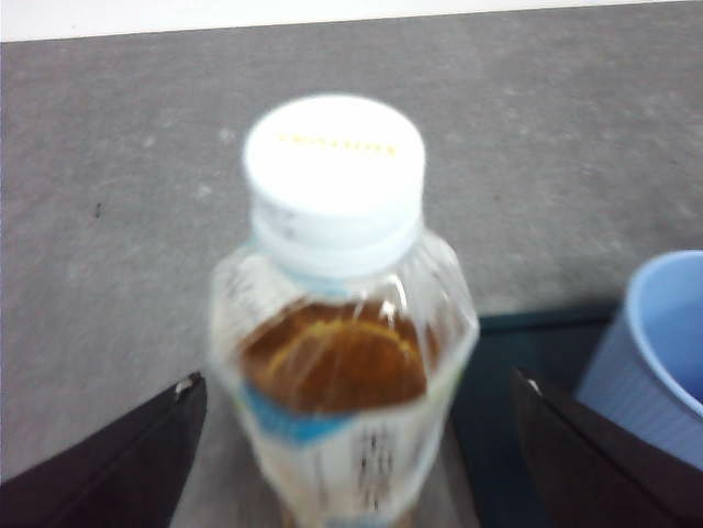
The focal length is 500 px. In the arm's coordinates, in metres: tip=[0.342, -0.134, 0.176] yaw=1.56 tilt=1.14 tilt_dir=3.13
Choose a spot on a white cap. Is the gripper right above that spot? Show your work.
White cap: pixel (335, 154)
Going straight down, the gripper lands at: (363, 384)
Gap right in the image ~ -0.006 m
Gap up in the image ~ 0.015 m
Image right, in the arm's axes = (cos(yaw), sin(yaw)) = (cos(1.56), sin(1.56)) = (0.011, 1.000)
Image up, in the arm's axes = (-sin(yaw), cos(yaw)) = (-1.000, 0.011)
Move = gap right * image right + gap up * image up = -0.006 * (0.011, 1.000) + 0.015 * (-1.000, 0.011) = (-0.015, -0.006) m
Target = tip + move = (0.342, -0.134) + (-0.015, -0.006) = (0.327, -0.140) m
Distance to move = sqrt((-0.015)**2 + (-0.006)**2) = 0.016 m
Lined up (within 0.02 m)? 0.016 < 0.02, so yes
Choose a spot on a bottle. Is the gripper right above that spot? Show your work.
Bottle: pixel (335, 364)
Going straight down, the gripper lands at: (363, 384)
Gap right in the image ~ -0.007 m
Gap up in the image ~ -0.006 m, after correcting for the viewing angle (in raw pixels, the point is above the landing spot)
Image right, in the arm's axes = (cos(yaw), sin(yaw)) = (cos(1.56), sin(1.56)) = (0.011, 1.000)
Image up, in the arm's axes = (-sin(yaw), cos(yaw)) = (-1.000, 0.011)
Move = gap right * image right + gap up * image up = -0.007 * (0.011, 1.000) + (-0.006) * (-1.000, 0.011) = (0.006, -0.007) m
Target = tip + move = (0.342, -0.134) + (0.006, -0.007) = (0.348, -0.141) m
Distance to move = sqrt(0.006**2 + (-0.007)**2) = 0.009 m
Lined up (within 0.02 m)? 0.009 < 0.02, so yes
